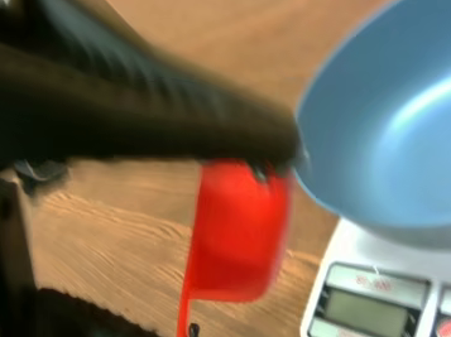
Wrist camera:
**How wide should I open the fingers to get around the display?**
Roughly 0.019m.

**how far away is the display from the camera in this shot**
Roughly 0.247m.

**Tell me the actual length of the display.**
Roughly 0.048m.

